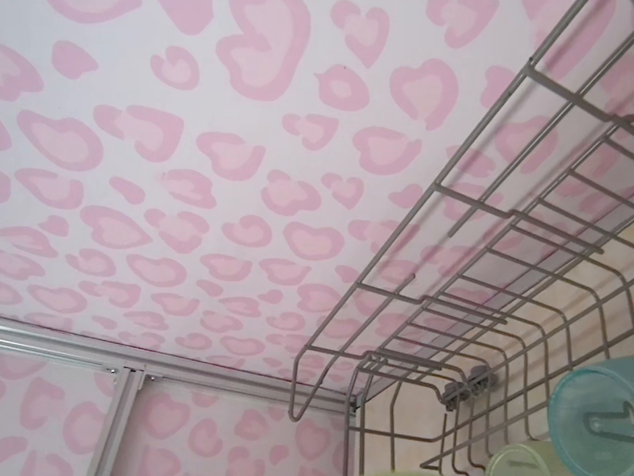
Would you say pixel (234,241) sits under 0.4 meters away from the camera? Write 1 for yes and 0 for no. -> 0
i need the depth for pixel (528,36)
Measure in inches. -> About 13.2 inches.
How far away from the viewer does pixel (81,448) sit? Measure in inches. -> About 29.0 inches from the camera.
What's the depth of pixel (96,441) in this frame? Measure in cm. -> Approximately 74.7 centimeters.
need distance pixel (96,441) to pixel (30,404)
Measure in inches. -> About 4.1 inches apart.
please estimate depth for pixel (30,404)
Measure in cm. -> Looks like 74.3 centimeters.
